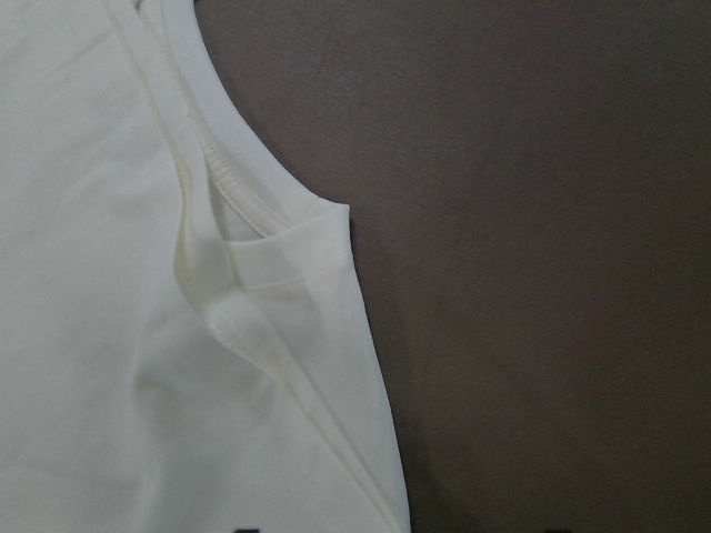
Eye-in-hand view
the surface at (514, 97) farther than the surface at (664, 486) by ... 1.9 inches
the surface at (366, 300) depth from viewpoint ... 8.1 inches
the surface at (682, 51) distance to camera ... 8.5 inches
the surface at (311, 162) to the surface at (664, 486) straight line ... 7.1 inches
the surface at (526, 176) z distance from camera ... 8.3 inches
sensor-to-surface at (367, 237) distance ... 8.4 inches
